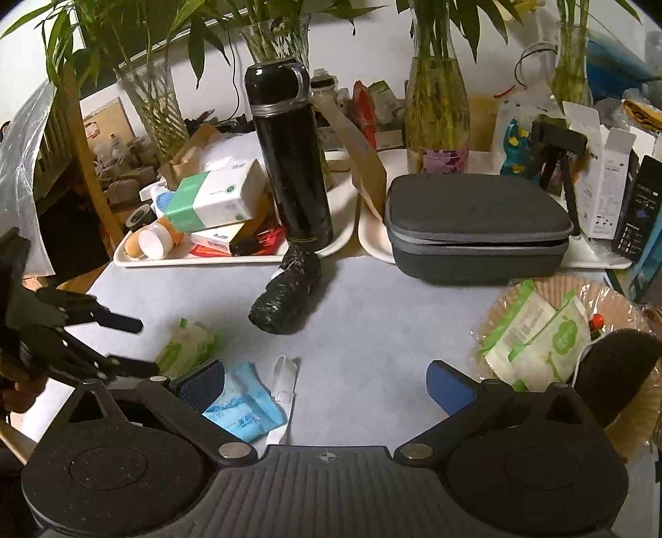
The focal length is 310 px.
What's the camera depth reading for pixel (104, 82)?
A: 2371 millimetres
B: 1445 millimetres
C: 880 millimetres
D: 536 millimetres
D
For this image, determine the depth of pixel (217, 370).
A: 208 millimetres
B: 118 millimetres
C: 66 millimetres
B
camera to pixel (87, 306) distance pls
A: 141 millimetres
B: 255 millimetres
B
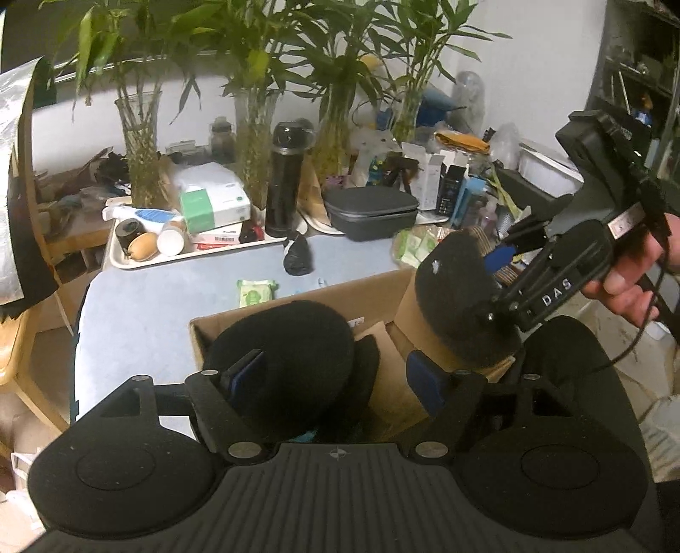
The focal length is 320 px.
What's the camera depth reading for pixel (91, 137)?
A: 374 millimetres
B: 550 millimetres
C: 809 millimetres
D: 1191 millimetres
C
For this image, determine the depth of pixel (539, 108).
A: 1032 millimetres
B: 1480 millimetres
A
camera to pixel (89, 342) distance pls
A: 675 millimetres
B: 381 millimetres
B
